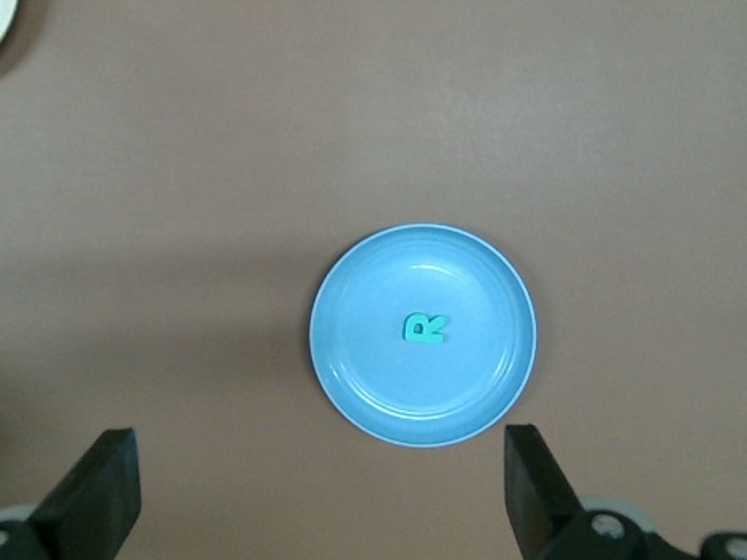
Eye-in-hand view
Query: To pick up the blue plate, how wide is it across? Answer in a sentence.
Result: Side to side, the width of the blue plate is about 196 mm.
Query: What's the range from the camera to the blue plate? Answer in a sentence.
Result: In camera coordinates, the blue plate has a depth of 556 mm.
